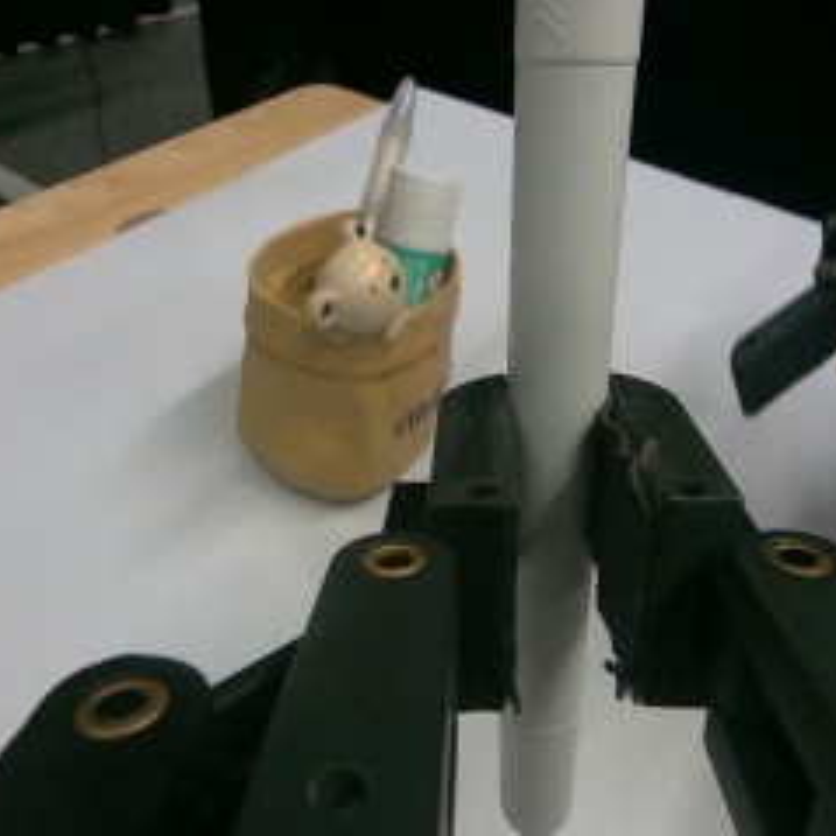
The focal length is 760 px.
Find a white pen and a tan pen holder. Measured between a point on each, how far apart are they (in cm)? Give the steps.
White pen: at (393, 138), depth ≈ 27.6 cm
Tan pen holder: at (337, 404), depth ≈ 25.3 cm
Difference in the image plane ≈ 9.8 cm
Depth difference = 27.6 - 25.3 = 2.3 cm
Distance = √(difference in the image plane² + depth difference²) = √(9.8² + 2.3²) = 10.1 cm
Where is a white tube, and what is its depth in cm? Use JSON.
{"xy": [589, 89], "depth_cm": 8.2}
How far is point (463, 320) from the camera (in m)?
0.376
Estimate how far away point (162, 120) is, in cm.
186.5
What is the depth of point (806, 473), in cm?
32.5
